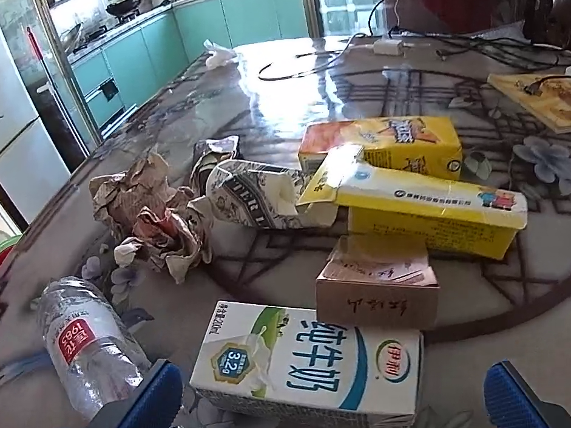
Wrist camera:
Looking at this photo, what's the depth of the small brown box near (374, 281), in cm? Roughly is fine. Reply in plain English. The depth of the small brown box near (374, 281) is 16 centimeters.
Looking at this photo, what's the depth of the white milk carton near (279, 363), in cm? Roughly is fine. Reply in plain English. The depth of the white milk carton near (279, 363) is 17 centimeters.
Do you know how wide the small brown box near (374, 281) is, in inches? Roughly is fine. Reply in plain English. In reality, the small brown box near (374, 281) is 2 inches wide.
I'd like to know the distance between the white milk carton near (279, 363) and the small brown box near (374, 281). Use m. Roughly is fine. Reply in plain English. The real-world distance between the white milk carton near (279, 363) and the small brown box near (374, 281) is approximately 0.06 meters.
